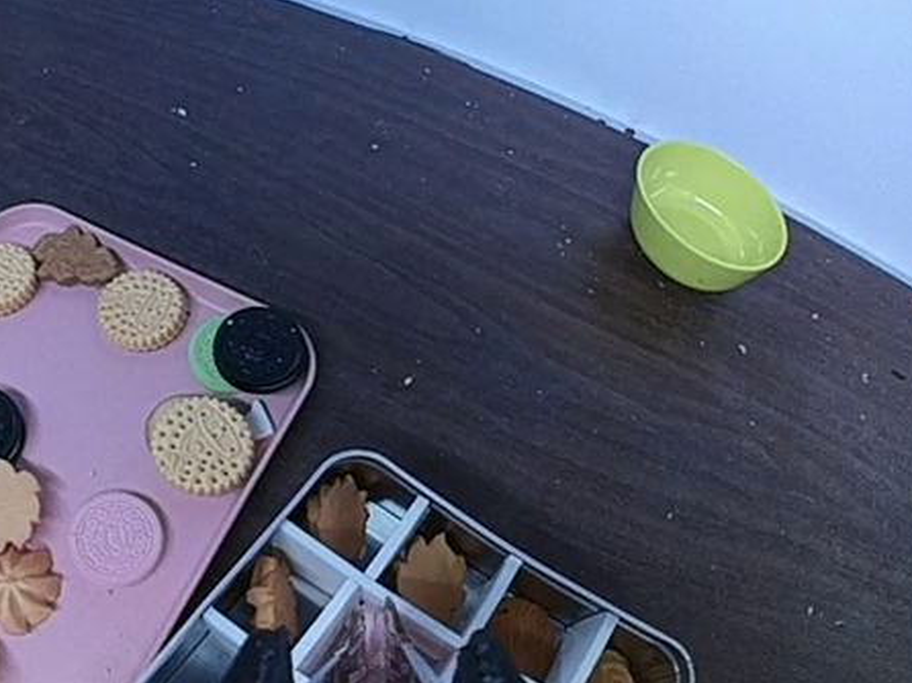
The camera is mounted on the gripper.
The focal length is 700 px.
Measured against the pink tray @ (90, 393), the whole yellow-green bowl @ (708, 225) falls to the right in the image.
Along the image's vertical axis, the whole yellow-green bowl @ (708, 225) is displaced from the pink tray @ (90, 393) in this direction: up.
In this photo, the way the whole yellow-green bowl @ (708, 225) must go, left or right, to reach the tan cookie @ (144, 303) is left.
